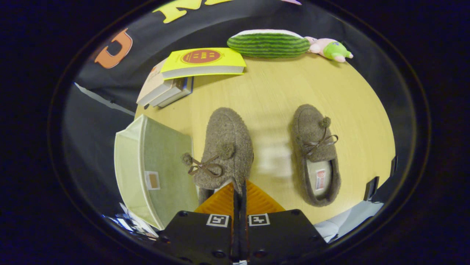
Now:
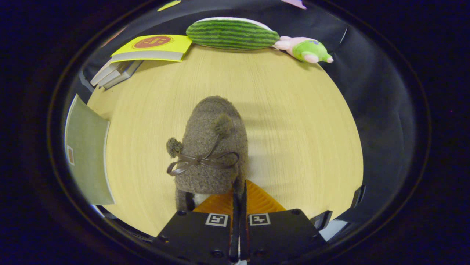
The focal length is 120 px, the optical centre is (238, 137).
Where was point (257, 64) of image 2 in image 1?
[307, 70]
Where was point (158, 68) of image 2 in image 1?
[222, 82]
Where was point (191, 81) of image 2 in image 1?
[269, 92]
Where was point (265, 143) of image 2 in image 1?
[336, 131]
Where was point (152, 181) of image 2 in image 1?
[267, 174]
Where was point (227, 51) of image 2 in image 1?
[276, 60]
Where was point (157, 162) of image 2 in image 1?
[270, 157]
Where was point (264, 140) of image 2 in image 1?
[335, 129]
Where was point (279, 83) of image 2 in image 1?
[329, 86]
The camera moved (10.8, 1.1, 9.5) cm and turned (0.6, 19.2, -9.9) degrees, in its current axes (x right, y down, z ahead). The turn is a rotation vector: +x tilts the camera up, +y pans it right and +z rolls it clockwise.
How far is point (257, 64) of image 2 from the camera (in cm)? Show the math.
Match in image 1: (307, 70)
Lens distortion: too large to triangulate
Depth by eye ≈ 27.4 cm
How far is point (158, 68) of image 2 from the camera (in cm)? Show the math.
Match in image 1: (222, 82)
Lens distortion: too large to triangulate
Depth by eye ≈ 24.9 cm
